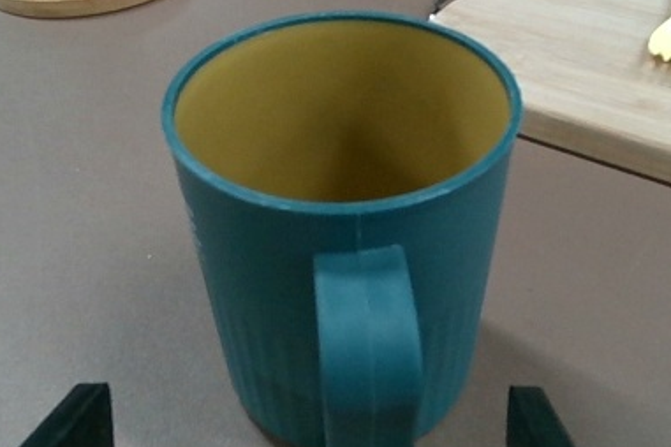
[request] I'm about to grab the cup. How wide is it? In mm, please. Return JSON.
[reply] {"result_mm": 71}
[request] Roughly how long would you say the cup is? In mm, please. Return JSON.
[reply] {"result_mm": 119}
